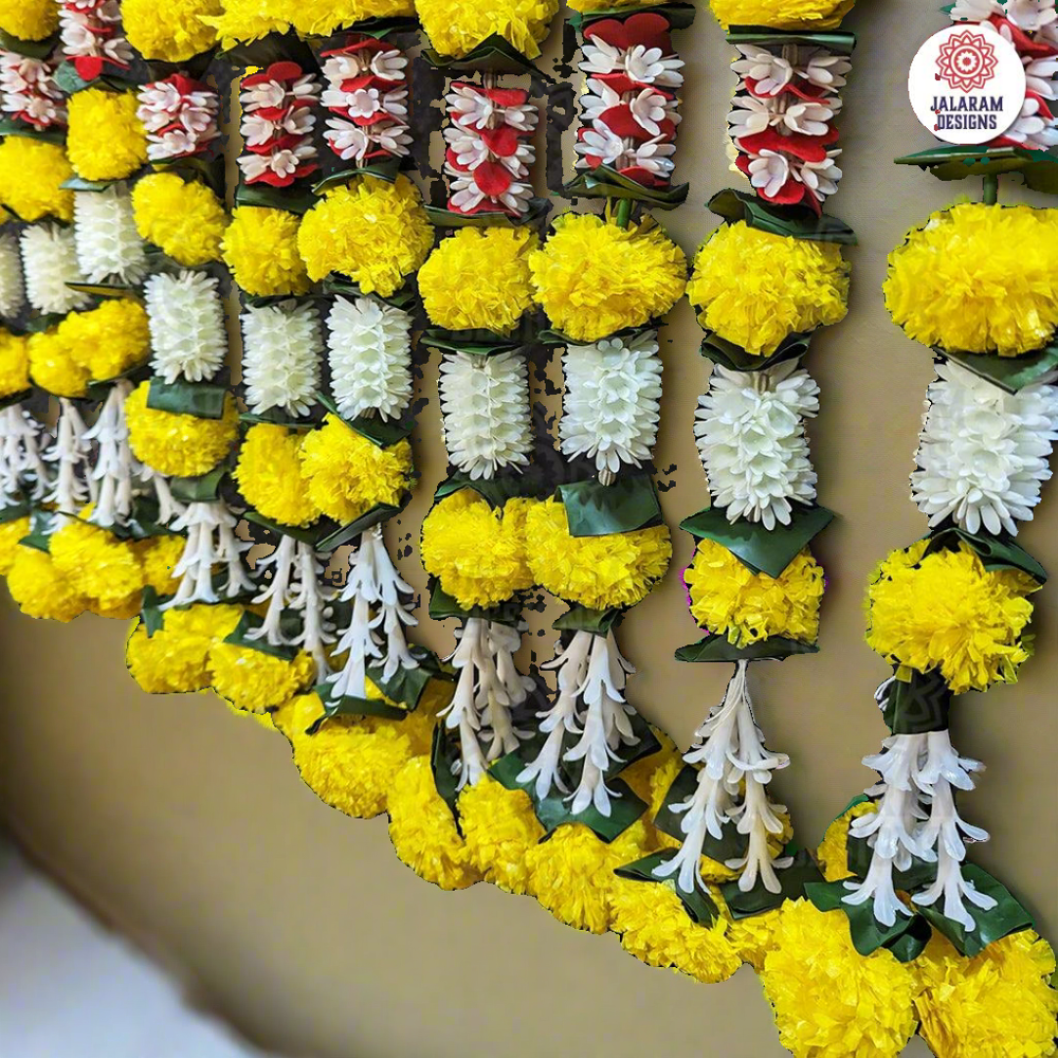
the white flower cluster at (758,440) span across (centimetres) = 4.9
width (the artificial flower at (767,286)) (centimetres) = 7.1
the white tassel of buds at (727,795) width (centimetres) = 5.5
the red and white flower row at (366,101) span (centimetres) = 6.4
closest to lens, the yellow marigold flower at (949,616) or the white tassel of buds at (727,795) = yellow marigold flower
